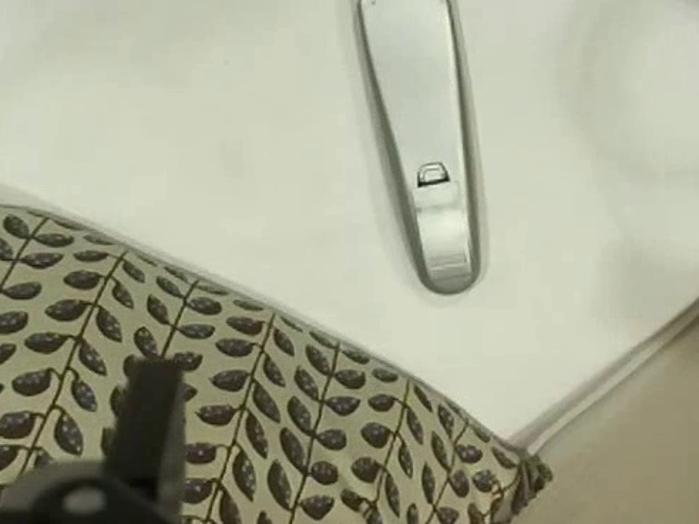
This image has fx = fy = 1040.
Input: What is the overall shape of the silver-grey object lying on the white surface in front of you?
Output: Long and slim, with rounded corners
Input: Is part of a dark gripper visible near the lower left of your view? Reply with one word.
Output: Yes
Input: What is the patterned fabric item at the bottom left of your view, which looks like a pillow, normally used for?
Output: A pillow is normally used to support someone's head or body while resting.
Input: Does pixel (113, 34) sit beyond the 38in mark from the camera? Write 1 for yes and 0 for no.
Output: 0
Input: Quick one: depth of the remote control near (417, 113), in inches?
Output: 21.6in
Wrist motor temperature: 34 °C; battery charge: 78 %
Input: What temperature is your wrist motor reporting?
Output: 34 °C
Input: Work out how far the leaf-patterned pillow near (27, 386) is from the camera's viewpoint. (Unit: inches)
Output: 18.9in
